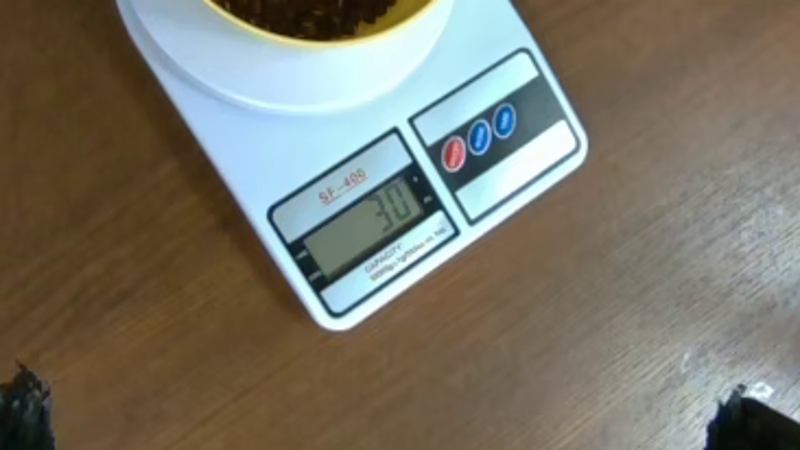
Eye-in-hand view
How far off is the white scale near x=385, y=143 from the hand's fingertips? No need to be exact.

approx 219 mm

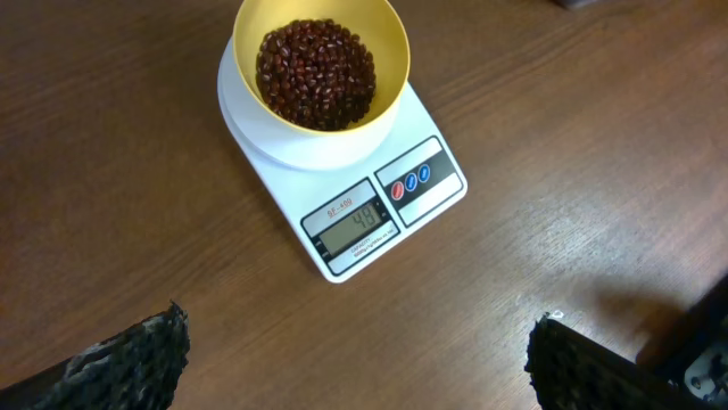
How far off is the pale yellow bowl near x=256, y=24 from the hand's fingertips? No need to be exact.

approx 240 mm

